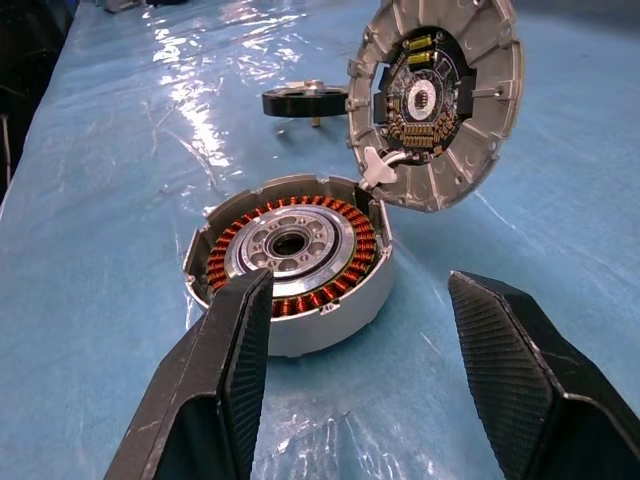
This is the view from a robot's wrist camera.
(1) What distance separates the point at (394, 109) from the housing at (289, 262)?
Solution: 0.086 m
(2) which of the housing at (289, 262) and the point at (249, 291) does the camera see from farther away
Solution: the housing at (289, 262)
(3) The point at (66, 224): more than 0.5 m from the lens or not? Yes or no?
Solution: no
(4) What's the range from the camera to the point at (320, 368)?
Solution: 0.167 m
